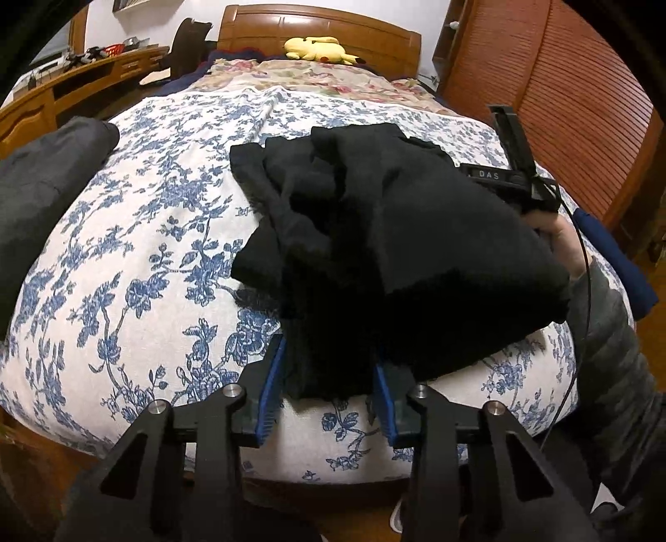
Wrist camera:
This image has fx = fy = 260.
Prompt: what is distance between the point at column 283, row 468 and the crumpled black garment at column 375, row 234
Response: 108 millimeters

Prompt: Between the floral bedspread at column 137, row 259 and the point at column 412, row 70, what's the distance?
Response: 1995 millimeters

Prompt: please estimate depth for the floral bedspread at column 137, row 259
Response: 137 millimeters

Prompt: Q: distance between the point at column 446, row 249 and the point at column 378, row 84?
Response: 1430 millimeters

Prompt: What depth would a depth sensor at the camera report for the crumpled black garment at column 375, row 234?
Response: 94 millimeters

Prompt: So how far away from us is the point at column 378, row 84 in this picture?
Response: 1052 millimeters

